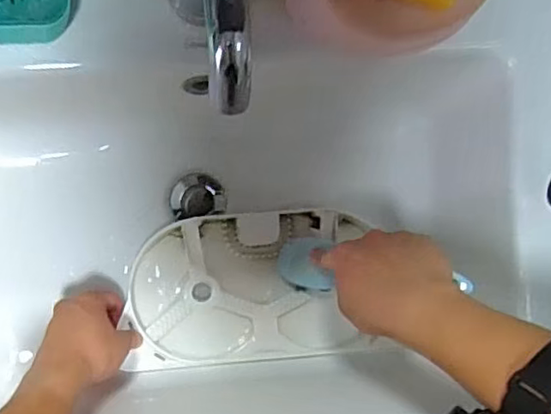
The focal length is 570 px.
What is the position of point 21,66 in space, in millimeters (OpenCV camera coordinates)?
(-241, -130, 531)

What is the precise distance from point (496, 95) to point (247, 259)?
26.4cm

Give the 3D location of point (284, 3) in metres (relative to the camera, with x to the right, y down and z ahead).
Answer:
(0.002, -0.158, 0.488)

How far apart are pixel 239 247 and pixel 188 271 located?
0.06 metres

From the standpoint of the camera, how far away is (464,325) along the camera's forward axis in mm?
387

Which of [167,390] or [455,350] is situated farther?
[167,390]

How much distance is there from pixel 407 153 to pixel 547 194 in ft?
0.45

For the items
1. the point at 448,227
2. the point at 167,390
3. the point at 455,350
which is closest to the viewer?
the point at 455,350

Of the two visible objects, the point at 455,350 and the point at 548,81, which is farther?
the point at 548,81

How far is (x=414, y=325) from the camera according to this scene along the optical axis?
0.41 metres

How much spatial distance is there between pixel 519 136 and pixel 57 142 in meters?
0.43

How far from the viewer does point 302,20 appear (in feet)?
1.61

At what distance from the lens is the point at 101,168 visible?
0.61 metres

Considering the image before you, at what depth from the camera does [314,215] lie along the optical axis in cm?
60.4

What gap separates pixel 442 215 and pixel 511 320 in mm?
223

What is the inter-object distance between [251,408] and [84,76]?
1.202ft

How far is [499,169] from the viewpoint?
0.54 m

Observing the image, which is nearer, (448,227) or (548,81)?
(548,81)

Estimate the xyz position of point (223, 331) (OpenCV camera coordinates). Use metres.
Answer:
(-0.056, 0.130, 0.577)

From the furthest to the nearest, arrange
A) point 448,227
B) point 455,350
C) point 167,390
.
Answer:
point 448,227, point 167,390, point 455,350

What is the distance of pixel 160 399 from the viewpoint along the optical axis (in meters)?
0.51

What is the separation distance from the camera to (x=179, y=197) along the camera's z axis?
1.937 ft

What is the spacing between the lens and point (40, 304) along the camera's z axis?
568 mm
